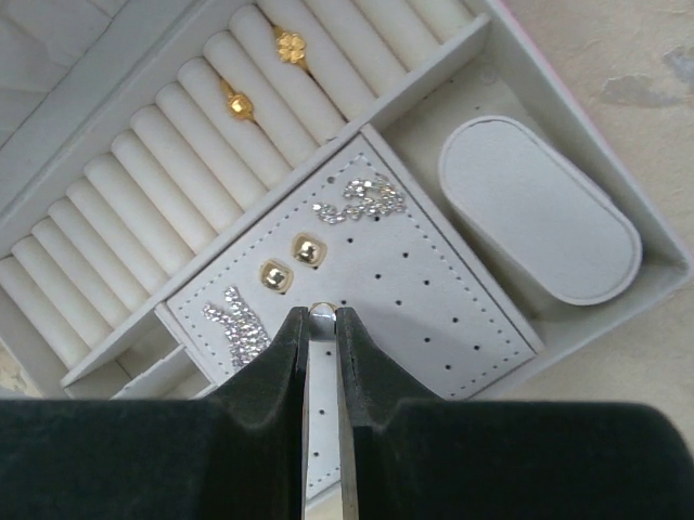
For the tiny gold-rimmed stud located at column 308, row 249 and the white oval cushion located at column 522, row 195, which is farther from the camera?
The tiny gold-rimmed stud is farther.

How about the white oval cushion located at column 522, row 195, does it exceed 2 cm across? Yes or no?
yes

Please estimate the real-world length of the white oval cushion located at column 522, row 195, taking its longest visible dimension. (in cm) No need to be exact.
Roughly 7 cm.

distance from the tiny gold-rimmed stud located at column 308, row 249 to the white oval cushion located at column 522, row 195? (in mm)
roughly 73 mm

